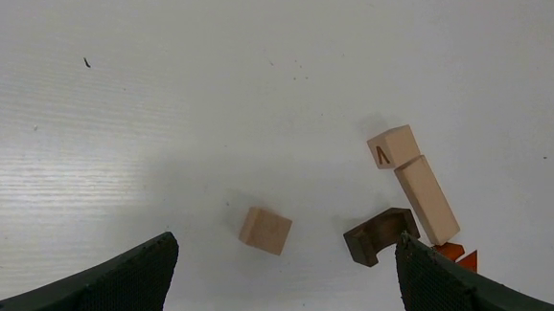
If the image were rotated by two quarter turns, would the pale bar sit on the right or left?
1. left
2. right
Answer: 1
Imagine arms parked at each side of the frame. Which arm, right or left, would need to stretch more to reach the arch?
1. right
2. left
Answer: 2
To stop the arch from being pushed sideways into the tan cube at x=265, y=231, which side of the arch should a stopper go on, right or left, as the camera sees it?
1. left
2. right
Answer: 1
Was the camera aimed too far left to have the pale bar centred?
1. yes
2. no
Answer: 1
